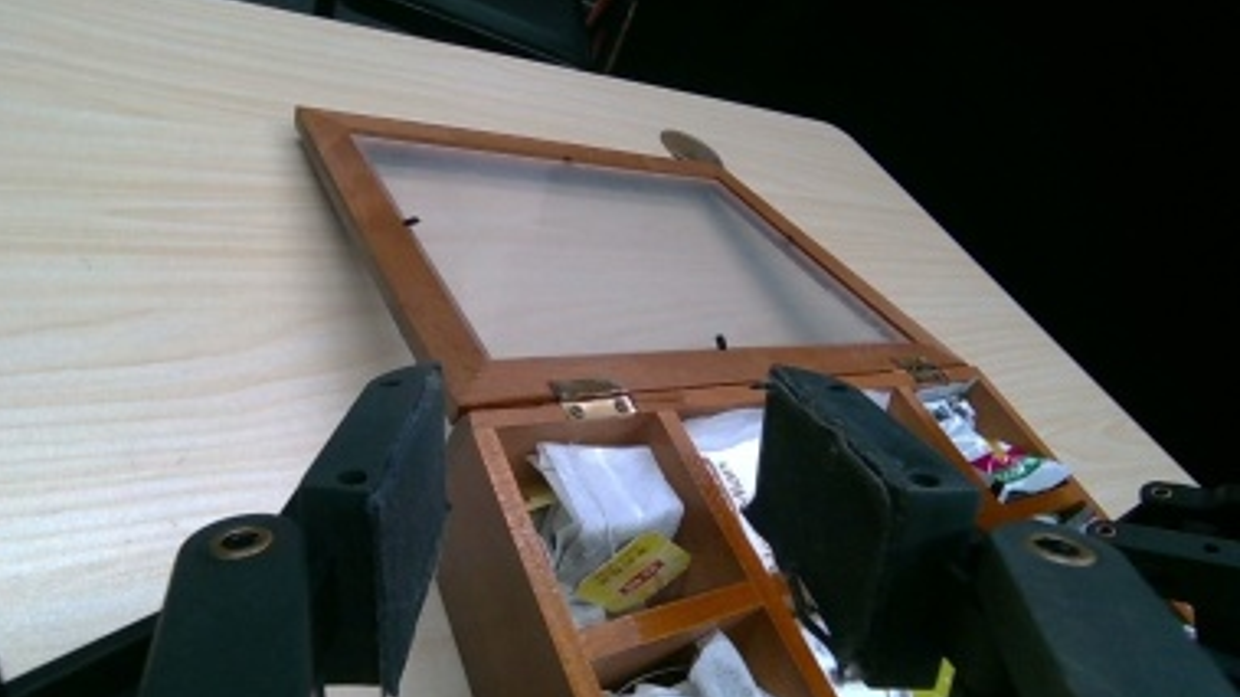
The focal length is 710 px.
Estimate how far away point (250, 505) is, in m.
0.20
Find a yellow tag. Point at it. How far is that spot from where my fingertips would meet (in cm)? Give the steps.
Where the fingertips would meet: pixel (610, 426), depth: about 11.2 cm
Yellow tag: pixel (649, 561), depth: about 19.2 cm
Ahead = object depth - fingertip depth = 19.2 - 11.2 = 8.0 cm
Right of the fingertips: about 1.8 cm
Down from the fingertips: about 4.1 cm
Total distance = sqrt(ahead^2 + right^2 + down^2) = sqrt(8.0^2 + 1.8^2 + 4.1^2) = 9.2 cm
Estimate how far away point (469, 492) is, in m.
0.18
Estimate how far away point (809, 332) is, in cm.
33.7
